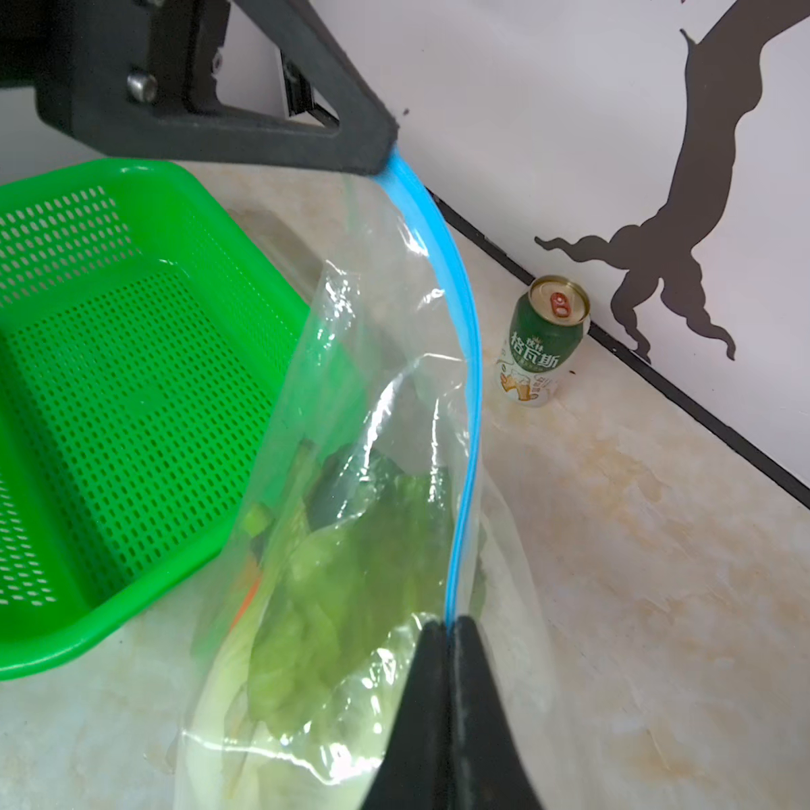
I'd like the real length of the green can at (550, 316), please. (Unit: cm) It's about 11.5cm long.
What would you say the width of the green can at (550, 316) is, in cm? It's about 5.6cm across.
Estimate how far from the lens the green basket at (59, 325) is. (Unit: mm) The green basket at (59, 325) sits about 432mm away.
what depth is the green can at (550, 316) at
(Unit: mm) Approximately 373mm.
